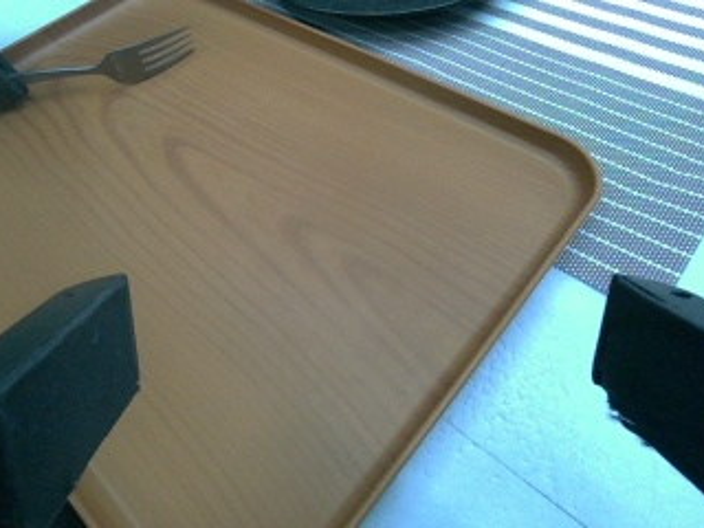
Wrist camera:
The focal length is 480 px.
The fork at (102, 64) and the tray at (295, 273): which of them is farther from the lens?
fork
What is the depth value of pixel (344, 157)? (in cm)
26.3
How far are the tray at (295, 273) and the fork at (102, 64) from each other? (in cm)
21.4
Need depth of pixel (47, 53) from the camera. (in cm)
33.5
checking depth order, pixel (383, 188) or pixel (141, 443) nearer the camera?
pixel (141, 443)
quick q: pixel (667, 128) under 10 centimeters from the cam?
no
